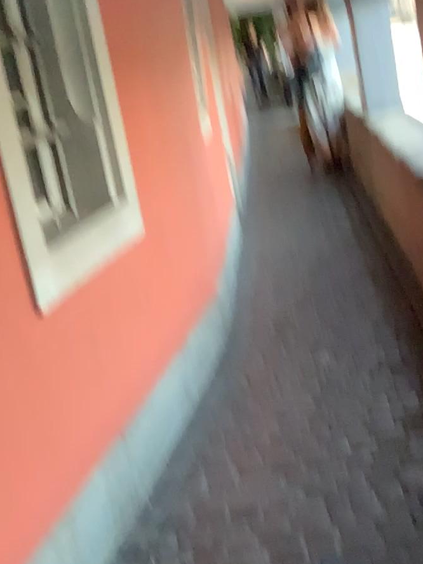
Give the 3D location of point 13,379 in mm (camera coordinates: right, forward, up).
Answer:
(-475, 2455, -235)

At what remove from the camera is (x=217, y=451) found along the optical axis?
345 cm

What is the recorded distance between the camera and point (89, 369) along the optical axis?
9.82 feet

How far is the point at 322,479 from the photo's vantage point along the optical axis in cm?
309

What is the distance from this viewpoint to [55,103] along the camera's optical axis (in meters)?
3.30

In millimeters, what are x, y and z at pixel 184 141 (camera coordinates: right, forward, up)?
(-116, 4486, 610)

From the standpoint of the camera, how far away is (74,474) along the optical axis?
2767 millimetres

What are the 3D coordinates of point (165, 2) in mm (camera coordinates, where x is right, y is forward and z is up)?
(-199, 4582, 1222)

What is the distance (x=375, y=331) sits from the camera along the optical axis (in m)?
4.44

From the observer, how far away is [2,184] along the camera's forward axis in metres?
2.53

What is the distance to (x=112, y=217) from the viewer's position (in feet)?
10.8

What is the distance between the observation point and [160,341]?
3755 mm
